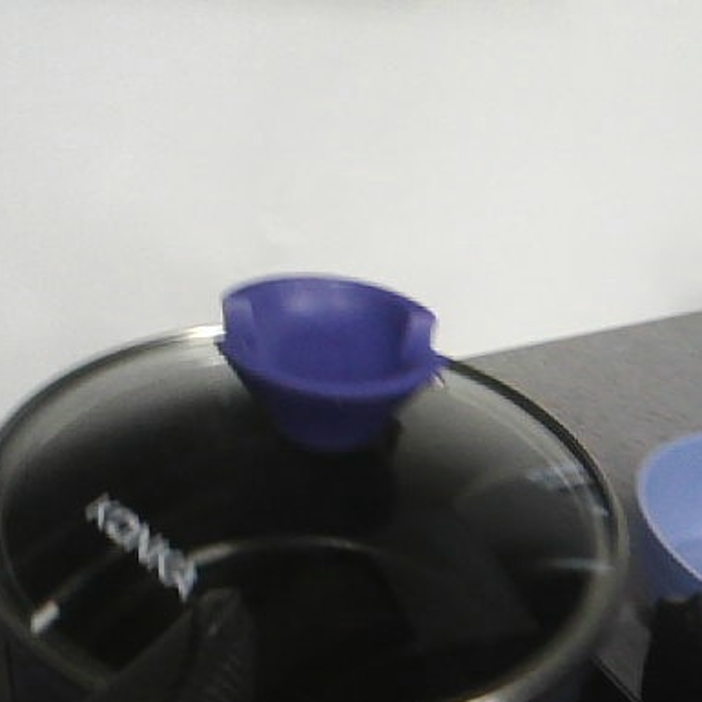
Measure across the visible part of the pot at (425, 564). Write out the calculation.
True size ≈ 14.7 cm
Edges: (15, 640), (623, 553)
Apparent size = √((623 - 15)² + (640 - 553)²) = 614 px
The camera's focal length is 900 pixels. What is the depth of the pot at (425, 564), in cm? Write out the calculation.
Depth = focal length · true size / apparent size = 900 · 14.7 / 614 = 21.5 cm
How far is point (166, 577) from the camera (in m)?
0.197
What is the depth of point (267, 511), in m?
0.217
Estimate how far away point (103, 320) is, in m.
0.464
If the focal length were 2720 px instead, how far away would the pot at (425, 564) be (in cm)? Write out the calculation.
Depth = focal length · true size / apparent size = 2720 · 14.7 / 614 = 65.1 cm
